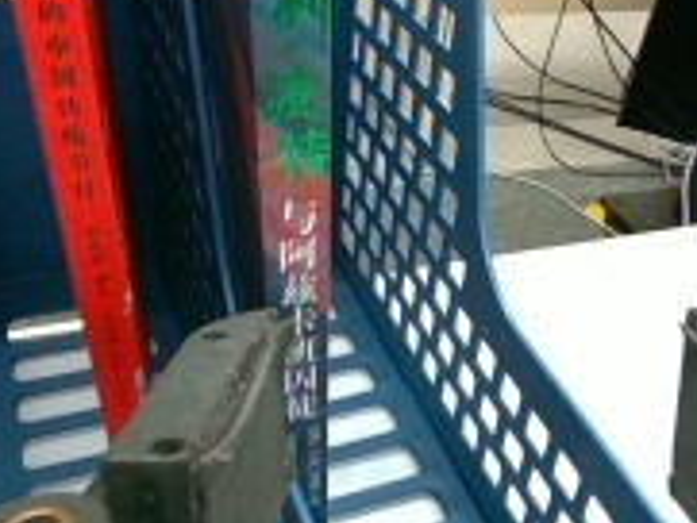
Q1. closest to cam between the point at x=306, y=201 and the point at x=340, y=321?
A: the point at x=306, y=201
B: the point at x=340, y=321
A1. A

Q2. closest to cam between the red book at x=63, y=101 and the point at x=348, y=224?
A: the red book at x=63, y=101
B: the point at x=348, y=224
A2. A

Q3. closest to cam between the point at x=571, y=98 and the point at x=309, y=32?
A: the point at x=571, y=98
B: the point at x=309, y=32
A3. B

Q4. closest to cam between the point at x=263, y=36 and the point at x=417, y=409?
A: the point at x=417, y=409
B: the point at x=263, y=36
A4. B

